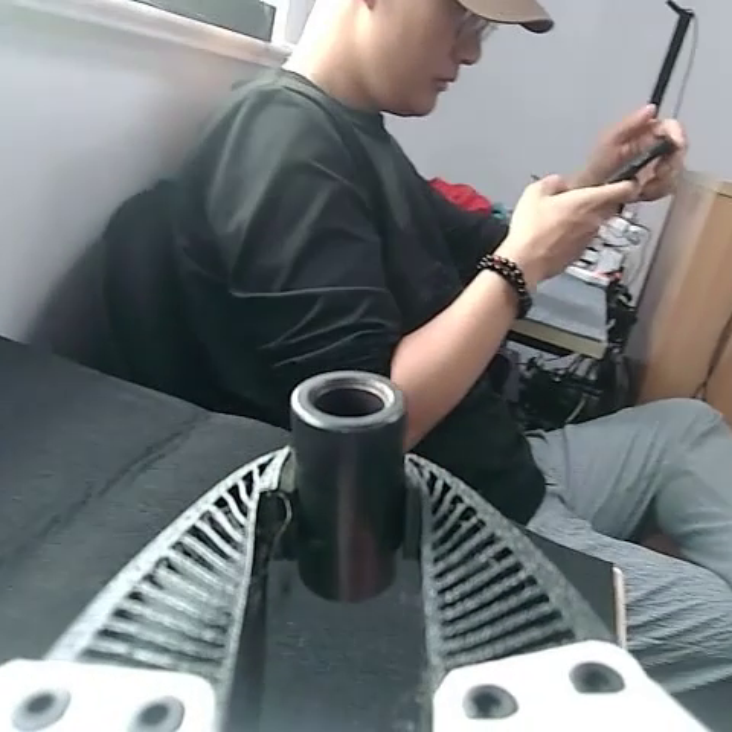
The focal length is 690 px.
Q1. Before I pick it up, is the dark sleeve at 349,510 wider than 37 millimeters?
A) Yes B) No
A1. B

